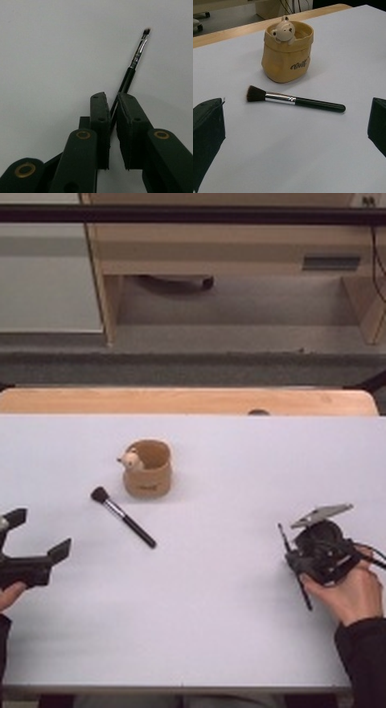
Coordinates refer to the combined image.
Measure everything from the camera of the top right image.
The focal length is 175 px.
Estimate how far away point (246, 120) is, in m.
0.24
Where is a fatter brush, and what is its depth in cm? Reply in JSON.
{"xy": [294, 99], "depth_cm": 26.1}
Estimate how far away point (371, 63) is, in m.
0.35
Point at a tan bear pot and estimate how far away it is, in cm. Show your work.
Pixel: (287, 51)
Edges: (281, 83), (291, 21)
Size in the image = √((291 - 281)² + (83 - 21)²) = 63 px
Actual size ≈ 9.9 cm
Depth = focal length × actual size / size in the image = 175 × 9.9 / 63 = 27.5 cm
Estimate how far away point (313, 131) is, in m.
0.23
